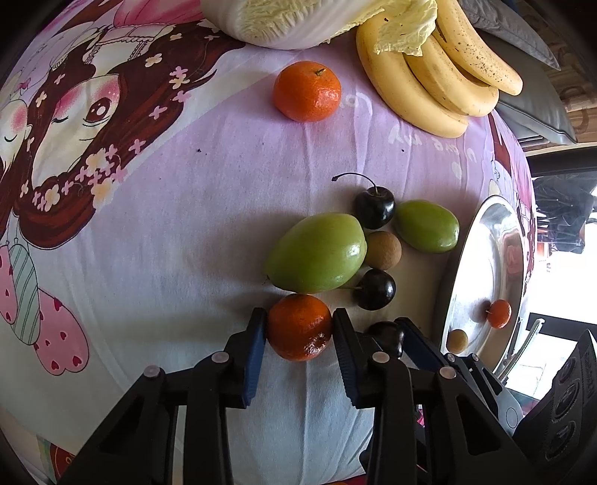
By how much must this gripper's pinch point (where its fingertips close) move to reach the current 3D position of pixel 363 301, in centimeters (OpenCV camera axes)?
(4.2, -0.6, 0.7)

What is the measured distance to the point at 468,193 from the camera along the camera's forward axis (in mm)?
183

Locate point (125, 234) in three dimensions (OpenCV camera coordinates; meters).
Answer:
(-0.093, -0.012, 0.099)

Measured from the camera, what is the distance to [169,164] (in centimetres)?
10.4

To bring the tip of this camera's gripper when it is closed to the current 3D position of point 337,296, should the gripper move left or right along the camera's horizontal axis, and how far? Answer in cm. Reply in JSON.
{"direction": "right", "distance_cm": 2.5}

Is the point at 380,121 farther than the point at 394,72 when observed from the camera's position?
Yes

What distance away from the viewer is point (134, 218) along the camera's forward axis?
10.0 cm

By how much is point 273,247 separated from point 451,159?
0.199 meters

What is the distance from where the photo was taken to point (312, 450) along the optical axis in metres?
0.142

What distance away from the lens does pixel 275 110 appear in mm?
121

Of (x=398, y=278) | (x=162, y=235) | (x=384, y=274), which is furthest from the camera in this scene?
(x=398, y=278)

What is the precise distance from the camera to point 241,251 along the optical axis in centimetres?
12.0

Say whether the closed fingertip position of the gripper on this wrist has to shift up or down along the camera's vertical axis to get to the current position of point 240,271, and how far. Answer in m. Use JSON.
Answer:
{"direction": "up", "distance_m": 0.027}

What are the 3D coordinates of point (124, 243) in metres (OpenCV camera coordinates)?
(-0.094, -0.007, 0.099)

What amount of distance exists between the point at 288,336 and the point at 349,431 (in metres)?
0.130

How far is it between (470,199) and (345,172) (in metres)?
0.157

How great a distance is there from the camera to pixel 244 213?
12.0 centimetres

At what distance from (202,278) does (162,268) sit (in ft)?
0.077

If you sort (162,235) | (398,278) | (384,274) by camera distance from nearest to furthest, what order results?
(162,235)
(384,274)
(398,278)

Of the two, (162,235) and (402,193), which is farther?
(402,193)

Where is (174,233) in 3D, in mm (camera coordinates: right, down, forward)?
(-65, -12, 108)

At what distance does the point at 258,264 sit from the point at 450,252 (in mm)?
172

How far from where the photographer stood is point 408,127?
0.160m

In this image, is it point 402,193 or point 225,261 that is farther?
point 402,193

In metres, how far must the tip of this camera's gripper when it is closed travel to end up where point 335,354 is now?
0.042

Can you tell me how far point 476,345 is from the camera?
21.8 cm

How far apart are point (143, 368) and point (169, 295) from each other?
2.05 inches
